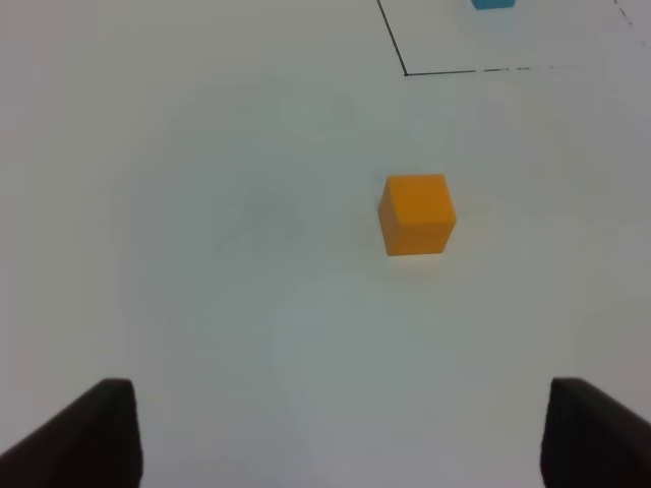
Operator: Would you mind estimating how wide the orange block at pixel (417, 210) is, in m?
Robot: I'd estimate 0.049 metres.
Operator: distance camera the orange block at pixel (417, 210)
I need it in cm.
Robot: Approximately 37.9 centimetres.
